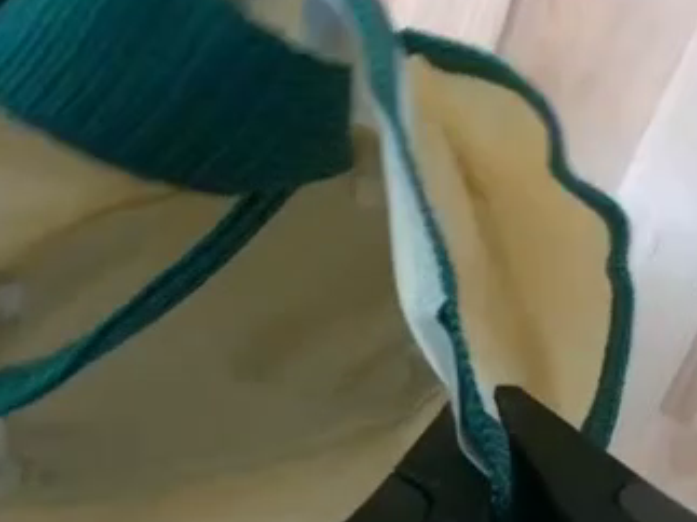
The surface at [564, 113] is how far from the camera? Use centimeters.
21.3 cm
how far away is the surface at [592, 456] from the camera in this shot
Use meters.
0.076 m
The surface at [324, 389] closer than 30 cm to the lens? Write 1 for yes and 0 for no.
1
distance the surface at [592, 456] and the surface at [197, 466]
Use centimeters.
16.6 cm
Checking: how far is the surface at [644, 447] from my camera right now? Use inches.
8.6 in
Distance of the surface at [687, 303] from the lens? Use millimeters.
213 mm
